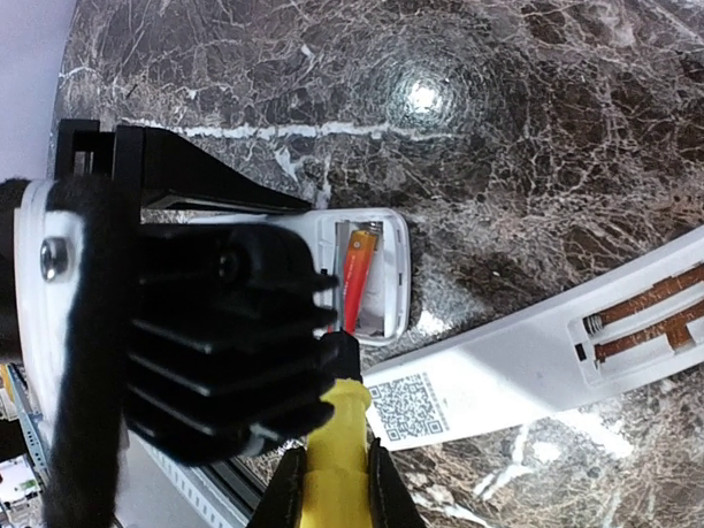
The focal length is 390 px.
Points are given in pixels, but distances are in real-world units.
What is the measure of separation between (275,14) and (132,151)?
0.413 ft

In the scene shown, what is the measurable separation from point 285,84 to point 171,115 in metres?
0.107

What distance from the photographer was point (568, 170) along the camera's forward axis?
0.388ft

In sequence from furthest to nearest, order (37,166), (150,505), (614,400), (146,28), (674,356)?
(37,166) > (150,505) > (146,28) > (614,400) > (674,356)

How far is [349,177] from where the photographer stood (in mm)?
167

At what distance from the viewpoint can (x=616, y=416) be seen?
4.61 inches

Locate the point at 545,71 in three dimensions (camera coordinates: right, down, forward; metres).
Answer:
(0.069, -0.067, 0.116)

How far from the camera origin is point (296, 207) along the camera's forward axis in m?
0.159

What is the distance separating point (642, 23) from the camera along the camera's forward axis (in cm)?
9.2

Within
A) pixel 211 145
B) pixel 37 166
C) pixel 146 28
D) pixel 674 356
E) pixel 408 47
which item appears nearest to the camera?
pixel 674 356

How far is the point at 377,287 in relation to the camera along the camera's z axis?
0.526 feet

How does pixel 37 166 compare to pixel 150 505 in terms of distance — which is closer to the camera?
pixel 150 505

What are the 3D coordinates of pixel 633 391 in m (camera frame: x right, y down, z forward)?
(0.102, 0.046, 0.113)

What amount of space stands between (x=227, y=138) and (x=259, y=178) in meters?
0.036

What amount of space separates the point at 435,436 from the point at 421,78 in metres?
0.137

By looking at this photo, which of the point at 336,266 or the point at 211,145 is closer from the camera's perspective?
the point at 336,266

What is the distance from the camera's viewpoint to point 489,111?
0.130 meters

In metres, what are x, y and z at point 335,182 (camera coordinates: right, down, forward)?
(-0.007, -0.036, 0.171)

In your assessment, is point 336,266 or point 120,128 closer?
point 120,128

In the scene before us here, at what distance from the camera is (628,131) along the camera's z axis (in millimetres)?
104

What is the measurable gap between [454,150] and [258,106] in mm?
108

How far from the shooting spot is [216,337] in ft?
0.133

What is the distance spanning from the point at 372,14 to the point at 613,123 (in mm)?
107
